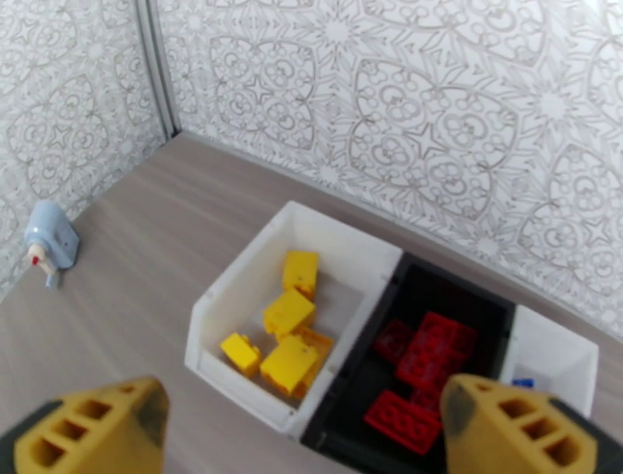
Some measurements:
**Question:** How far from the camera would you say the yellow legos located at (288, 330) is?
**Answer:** 28.2 centimetres

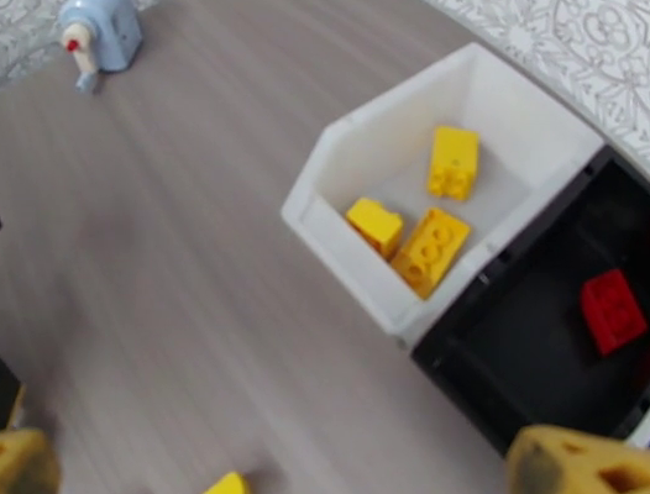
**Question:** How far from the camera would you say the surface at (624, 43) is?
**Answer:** 36.1 centimetres

